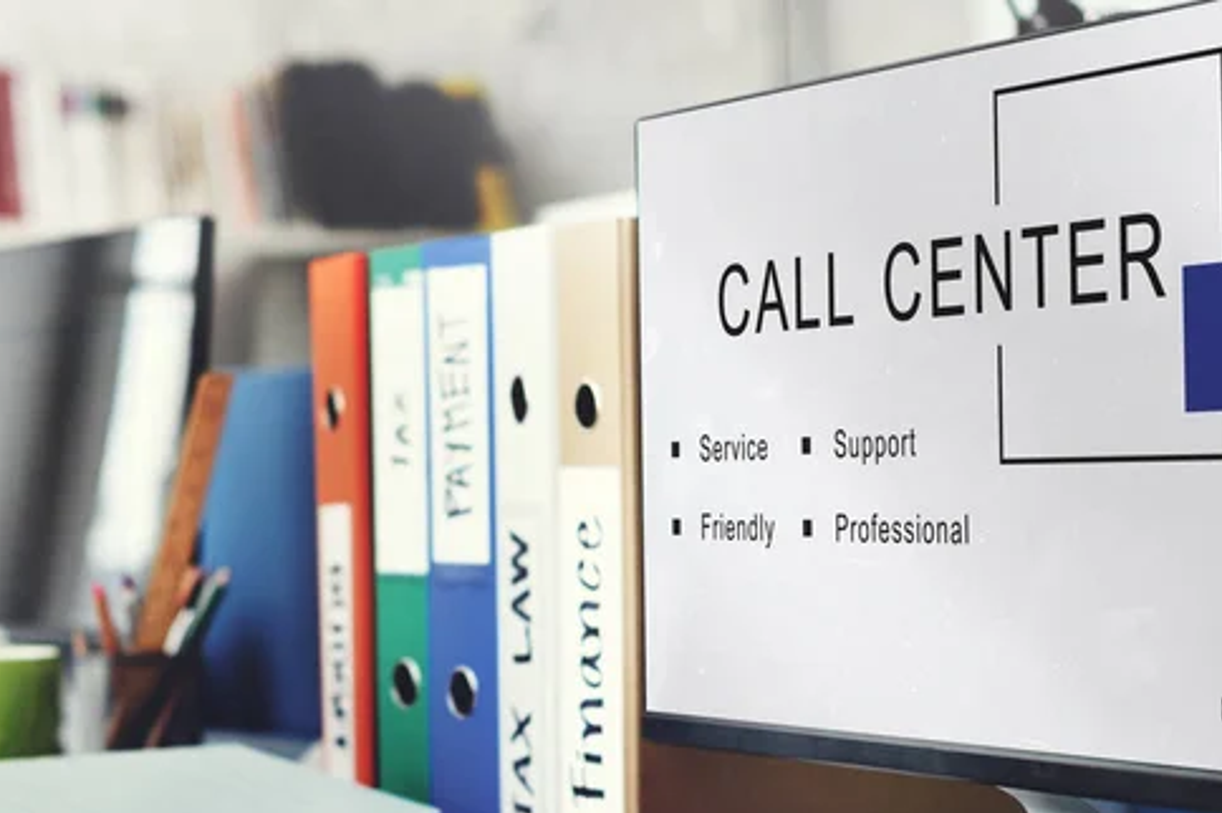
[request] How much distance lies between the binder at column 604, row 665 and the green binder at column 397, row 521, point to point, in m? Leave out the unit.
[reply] 0.20
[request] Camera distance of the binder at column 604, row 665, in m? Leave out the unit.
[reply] 1.60
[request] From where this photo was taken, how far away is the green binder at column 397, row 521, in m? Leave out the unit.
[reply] 1.75
